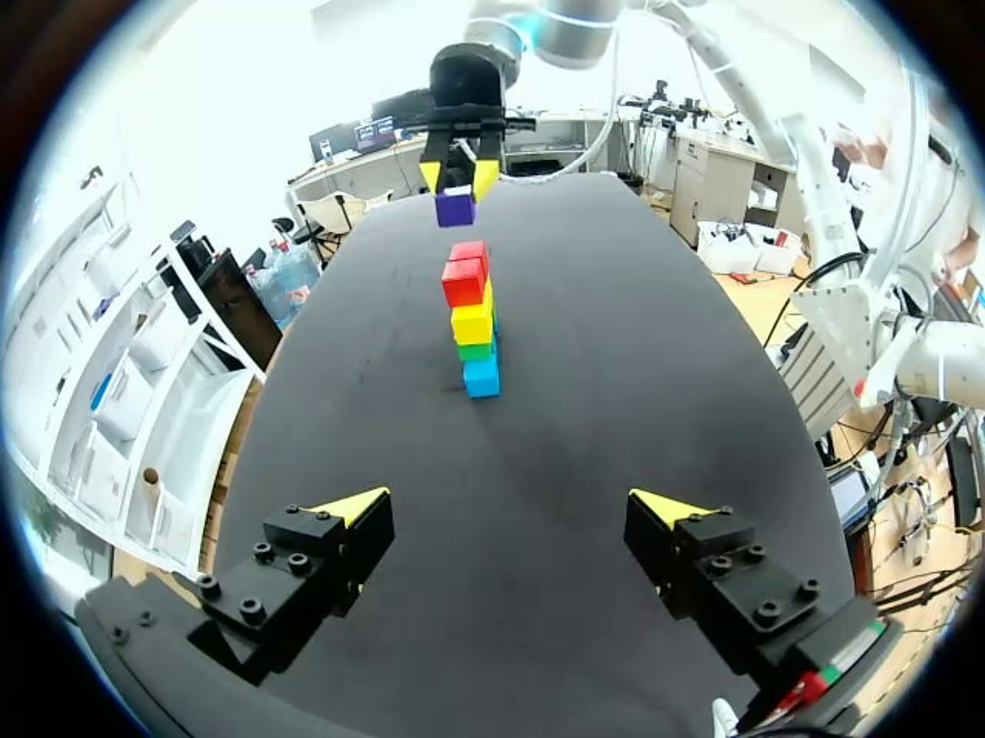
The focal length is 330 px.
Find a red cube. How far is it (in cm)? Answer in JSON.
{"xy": [464, 277], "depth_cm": 25.1}
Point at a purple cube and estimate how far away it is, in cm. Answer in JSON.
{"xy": [456, 206], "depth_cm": 24.8}
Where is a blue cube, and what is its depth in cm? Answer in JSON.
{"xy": [480, 375], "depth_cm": 30.1}
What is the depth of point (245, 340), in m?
1.423
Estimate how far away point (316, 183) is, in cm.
243.7
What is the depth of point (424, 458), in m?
0.285
